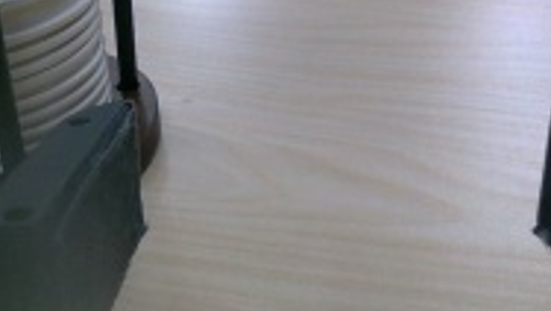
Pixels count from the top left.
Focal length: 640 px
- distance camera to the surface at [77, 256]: 8.0 centimetres
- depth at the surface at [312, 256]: 18.5 centimetres
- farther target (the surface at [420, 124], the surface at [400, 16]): the surface at [400, 16]
